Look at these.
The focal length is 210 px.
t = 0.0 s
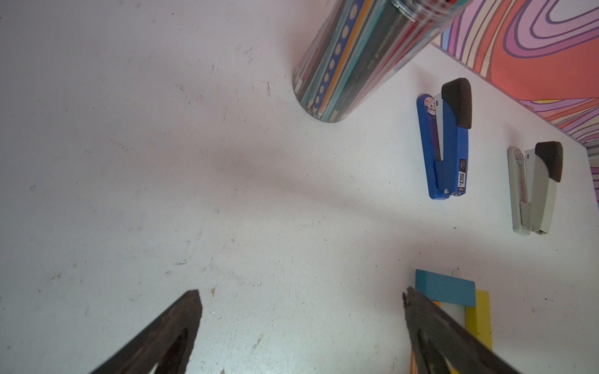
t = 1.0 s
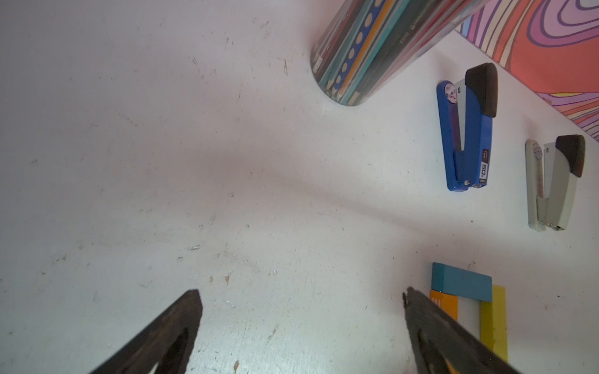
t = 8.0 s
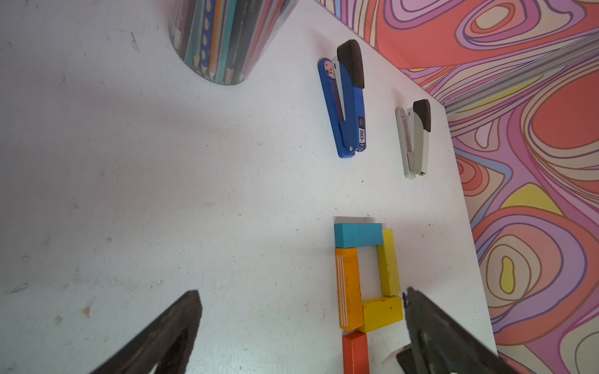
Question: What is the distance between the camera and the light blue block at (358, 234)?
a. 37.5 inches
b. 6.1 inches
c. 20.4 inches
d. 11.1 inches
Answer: d

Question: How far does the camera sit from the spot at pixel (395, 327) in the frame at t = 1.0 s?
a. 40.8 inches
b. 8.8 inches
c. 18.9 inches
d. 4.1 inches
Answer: b

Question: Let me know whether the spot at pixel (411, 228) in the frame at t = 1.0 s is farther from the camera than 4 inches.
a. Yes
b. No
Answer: a

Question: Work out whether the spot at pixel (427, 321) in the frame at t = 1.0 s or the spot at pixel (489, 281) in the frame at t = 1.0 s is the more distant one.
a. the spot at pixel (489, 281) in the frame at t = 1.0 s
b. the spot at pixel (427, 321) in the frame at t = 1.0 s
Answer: a

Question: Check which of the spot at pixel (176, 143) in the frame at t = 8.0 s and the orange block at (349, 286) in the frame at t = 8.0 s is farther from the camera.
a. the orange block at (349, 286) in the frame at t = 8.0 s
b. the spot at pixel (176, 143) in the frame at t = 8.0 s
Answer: a

